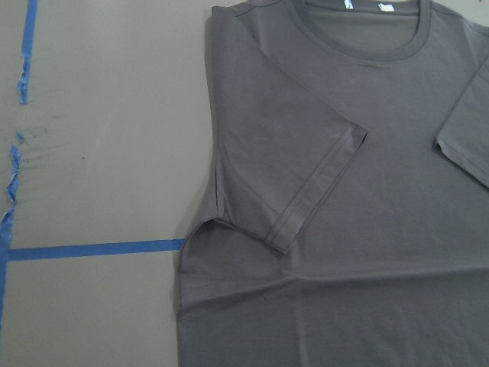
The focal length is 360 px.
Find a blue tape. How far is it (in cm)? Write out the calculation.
Location: (163, 245)
Edge pixels: (8, 255), (181, 244)
Size in the image = sqrt((181 - 8)^2 + (255 - 244)^2) = 173 px
Real size ≈ 14.4 cm
Distance = focal length * real size / size in the image = 360 * 14.4 / 173 = 30.0 cm
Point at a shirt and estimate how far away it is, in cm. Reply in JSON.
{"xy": [335, 250], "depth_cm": 34.6}
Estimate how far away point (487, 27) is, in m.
0.489
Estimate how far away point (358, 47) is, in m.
0.440
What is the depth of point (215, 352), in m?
0.300
